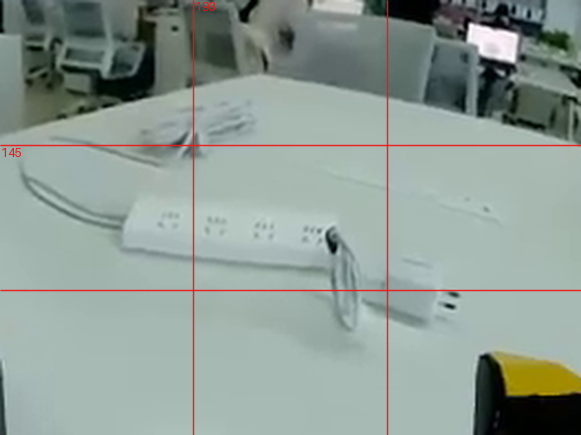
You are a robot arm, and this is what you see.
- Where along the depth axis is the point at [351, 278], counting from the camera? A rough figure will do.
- 33 cm.
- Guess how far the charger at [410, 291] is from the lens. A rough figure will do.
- 37 cm.
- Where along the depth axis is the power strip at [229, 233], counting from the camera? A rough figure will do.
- 42 cm.
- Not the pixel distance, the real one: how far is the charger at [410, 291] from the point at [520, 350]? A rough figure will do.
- 11 cm.
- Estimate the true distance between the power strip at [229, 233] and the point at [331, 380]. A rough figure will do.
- 17 cm.
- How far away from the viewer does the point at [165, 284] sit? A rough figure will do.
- 39 cm.
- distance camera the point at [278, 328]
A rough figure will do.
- 35 cm.
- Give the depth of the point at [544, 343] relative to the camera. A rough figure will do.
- 35 cm.
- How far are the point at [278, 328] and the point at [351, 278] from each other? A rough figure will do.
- 7 cm.
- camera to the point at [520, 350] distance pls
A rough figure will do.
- 34 cm.
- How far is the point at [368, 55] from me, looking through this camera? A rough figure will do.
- 131 cm.
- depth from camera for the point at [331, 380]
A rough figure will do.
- 31 cm.
